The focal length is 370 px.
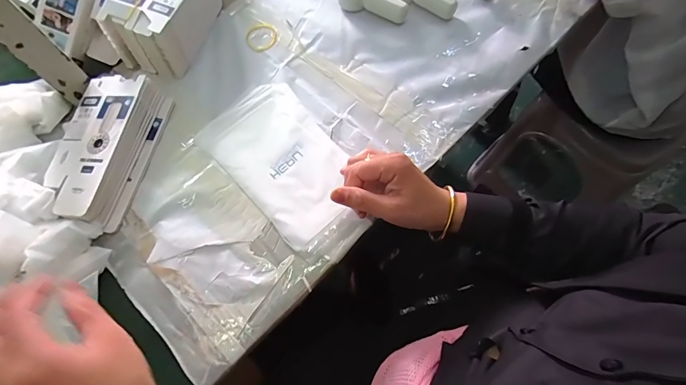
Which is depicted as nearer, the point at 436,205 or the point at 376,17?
the point at 436,205

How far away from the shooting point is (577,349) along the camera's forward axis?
24.8 cm

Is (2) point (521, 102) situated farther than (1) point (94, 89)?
Yes

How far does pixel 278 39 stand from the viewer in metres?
0.556

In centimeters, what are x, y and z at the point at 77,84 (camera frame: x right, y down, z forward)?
(-35.5, -14.5, 50.0)

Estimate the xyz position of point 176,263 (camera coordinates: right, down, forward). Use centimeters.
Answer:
(-19.2, 8.2, 43.1)

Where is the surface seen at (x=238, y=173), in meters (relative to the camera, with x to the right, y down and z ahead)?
(-0.132, -0.024, 0.471)

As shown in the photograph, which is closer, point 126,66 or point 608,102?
point 126,66

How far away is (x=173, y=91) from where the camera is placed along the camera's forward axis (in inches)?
20.82

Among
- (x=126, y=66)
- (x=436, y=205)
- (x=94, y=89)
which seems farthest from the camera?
(x=126, y=66)

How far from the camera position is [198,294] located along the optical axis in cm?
41.8

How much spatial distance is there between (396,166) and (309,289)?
0.168m

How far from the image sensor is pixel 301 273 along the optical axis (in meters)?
0.421

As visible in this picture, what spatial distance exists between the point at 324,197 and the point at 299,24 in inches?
11.31

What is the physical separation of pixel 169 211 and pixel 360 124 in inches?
10.38

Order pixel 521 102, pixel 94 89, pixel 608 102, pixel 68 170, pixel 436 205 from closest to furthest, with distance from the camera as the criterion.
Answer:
pixel 436 205 → pixel 68 170 → pixel 94 89 → pixel 608 102 → pixel 521 102

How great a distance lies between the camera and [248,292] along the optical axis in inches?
16.36

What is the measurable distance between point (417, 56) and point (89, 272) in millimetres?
494

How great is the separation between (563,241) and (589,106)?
0.419 metres

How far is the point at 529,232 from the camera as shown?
398 millimetres

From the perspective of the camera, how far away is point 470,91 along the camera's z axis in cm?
50.4

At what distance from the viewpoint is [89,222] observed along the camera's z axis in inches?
17.03

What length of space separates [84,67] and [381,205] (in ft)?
1.650
